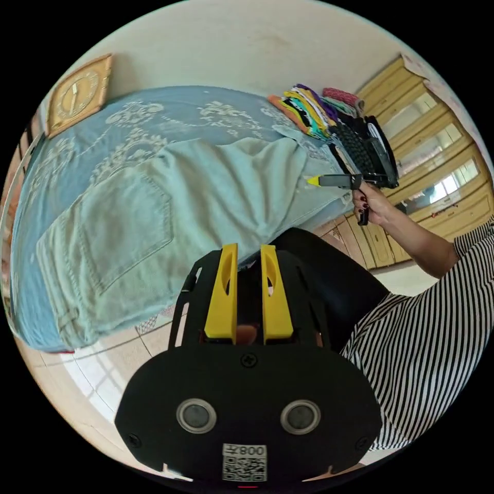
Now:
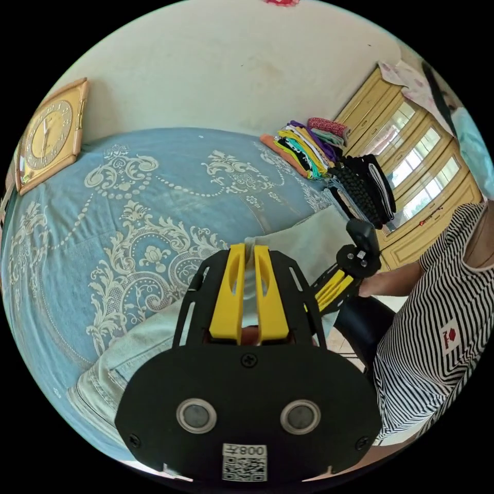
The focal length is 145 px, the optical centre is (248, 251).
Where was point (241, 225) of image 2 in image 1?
[213, 143]
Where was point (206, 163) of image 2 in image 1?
[201, 108]
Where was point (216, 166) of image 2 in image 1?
[210, 110]
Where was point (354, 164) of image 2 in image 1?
[354, 124]
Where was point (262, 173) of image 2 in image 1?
[254, 119]
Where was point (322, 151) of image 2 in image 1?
[323, 110]
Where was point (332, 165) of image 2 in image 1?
[332, 123]
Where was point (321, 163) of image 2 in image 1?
[321, 121]
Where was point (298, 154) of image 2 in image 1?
[300, 111]
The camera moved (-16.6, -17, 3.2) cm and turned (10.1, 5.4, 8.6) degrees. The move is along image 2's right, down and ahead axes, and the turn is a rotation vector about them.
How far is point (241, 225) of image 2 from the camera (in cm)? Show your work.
Same point in image 1: (213, 143)
Lens distortion: too large to triangulate
Depth by eye ~ 36.4 cm
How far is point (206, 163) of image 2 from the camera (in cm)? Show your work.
Same point in image 1: (201, 108)
Lens distortion: too large to triangulate
Depth by eye ~ 43.4 cm
